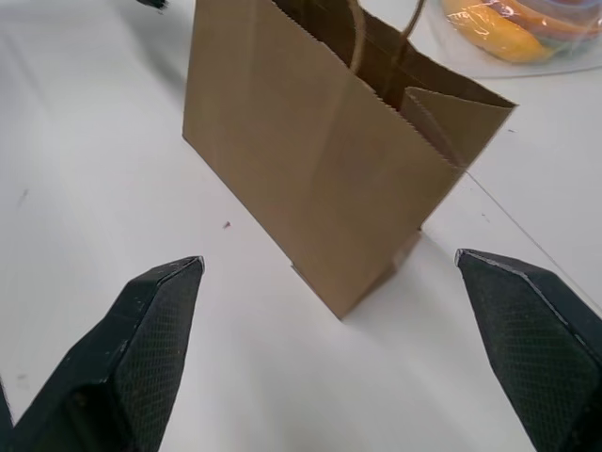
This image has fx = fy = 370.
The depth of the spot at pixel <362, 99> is 17.5 cm.
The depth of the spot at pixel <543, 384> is 6.8 cm.
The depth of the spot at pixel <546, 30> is 45.6 cm.
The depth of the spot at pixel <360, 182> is 19.5 cm.
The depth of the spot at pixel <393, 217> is 18.8 cm.
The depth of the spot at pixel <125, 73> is 33.6 cm.
